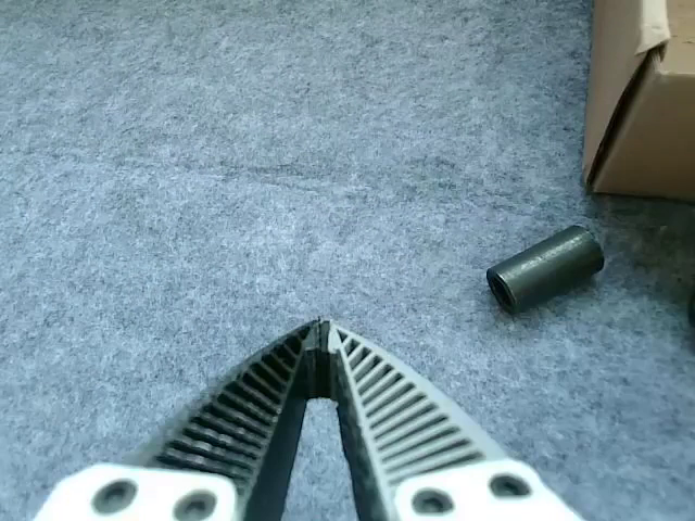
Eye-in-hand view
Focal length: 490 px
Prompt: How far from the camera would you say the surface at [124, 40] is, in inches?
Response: 10.8 in

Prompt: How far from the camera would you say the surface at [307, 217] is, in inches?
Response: 7.8 in

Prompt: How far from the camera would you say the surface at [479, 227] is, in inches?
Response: 7.3 in

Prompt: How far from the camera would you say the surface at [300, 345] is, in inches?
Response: 4.7 in

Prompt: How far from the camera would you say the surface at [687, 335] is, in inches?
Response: 6.1 in

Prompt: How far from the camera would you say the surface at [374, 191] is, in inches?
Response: 7.9 in

